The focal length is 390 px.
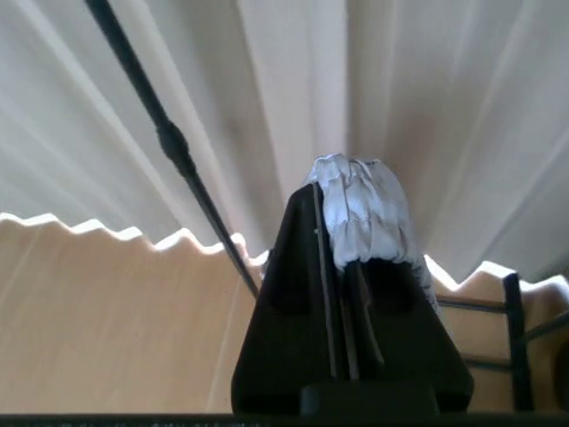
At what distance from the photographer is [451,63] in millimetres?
534

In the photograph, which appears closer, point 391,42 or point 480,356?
point 391,42

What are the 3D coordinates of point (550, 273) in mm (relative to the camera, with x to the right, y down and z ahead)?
(748, 168, 1038)

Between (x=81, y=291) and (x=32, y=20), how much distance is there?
978 millimetres

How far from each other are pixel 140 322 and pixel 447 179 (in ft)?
3.400

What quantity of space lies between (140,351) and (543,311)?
1231mm

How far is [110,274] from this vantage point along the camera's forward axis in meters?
1.379

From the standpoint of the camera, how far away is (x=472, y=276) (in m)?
1.177

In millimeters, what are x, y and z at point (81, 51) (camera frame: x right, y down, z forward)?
(-334, -267, 641)

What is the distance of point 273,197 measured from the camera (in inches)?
41.44

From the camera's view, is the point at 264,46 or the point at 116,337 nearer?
the point at 264,46

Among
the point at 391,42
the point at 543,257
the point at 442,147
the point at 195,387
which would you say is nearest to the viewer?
the point at 391,42

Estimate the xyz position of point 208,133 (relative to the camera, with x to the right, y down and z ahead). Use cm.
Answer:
(-14.9, -15.8, 76.4)

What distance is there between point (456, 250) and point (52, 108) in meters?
1.027

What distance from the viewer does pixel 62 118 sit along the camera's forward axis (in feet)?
2.805

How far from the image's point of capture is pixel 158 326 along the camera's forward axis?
1.257 metres

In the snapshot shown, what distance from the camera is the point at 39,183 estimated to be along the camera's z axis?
3.919 feet

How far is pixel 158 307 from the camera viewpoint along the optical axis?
1290mm

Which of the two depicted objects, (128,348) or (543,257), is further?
(128,348)

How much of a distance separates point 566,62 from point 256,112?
0.522m

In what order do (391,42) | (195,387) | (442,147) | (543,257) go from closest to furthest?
(391,42) → (442,147) → (543,257) → (195,387)

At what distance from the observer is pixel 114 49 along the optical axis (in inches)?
16.23

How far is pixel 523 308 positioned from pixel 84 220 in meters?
1.469
